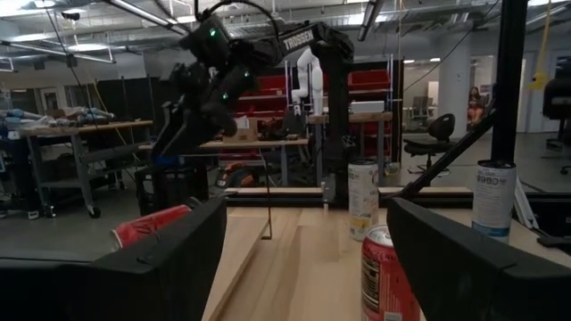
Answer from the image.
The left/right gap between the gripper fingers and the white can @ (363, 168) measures 128mm right.
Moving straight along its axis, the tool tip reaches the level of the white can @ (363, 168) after 400mm.
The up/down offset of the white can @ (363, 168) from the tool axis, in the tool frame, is 136mm down.
